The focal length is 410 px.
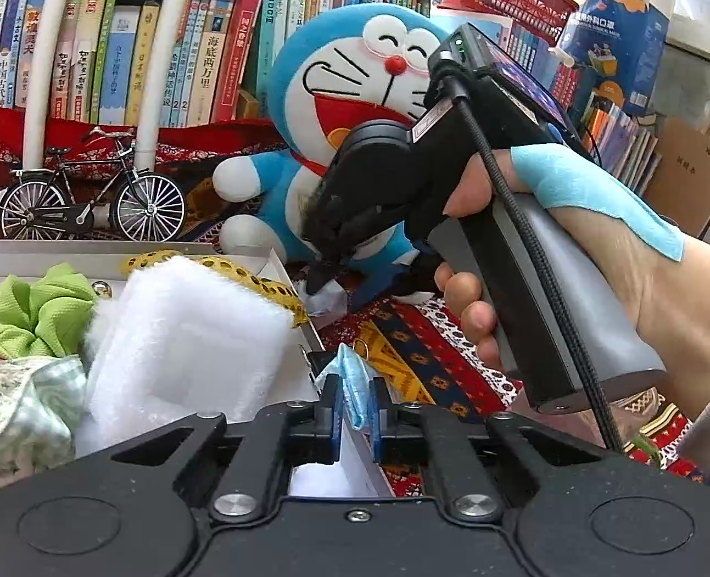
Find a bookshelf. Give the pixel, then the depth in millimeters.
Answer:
(141, 51), 306 millimeters

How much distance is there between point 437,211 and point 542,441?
0.133 metres

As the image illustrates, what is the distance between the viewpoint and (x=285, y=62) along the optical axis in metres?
0.269

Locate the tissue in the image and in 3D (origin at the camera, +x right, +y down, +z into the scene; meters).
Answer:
[328, 301], at (-0.019, 0.009, 0.294)

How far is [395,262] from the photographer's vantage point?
35.9cm

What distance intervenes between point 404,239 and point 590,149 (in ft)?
1.375

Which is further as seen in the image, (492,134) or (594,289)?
(492,134)

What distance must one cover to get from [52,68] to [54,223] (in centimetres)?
15.2

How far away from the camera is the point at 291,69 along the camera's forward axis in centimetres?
26.7

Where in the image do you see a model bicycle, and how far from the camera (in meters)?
(92, 199), 0.293 meters

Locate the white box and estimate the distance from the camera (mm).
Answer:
(295, 369), 225 mm

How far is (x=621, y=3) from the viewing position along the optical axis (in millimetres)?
434

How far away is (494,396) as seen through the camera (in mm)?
290

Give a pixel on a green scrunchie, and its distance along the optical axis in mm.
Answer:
(43,309), 157 mm

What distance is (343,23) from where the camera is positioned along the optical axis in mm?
253

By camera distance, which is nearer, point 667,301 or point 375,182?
point 667,301

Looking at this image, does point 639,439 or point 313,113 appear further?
point 313,113

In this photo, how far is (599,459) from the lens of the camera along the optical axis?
0.226ft

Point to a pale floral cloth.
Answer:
[4, 408]

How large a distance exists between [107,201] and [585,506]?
0.373 m

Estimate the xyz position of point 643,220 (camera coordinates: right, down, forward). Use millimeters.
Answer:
(101, -24, 116)

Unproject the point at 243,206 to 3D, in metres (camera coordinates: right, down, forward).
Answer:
(-0.096, -0.071, 0.340)

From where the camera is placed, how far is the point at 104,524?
47mm
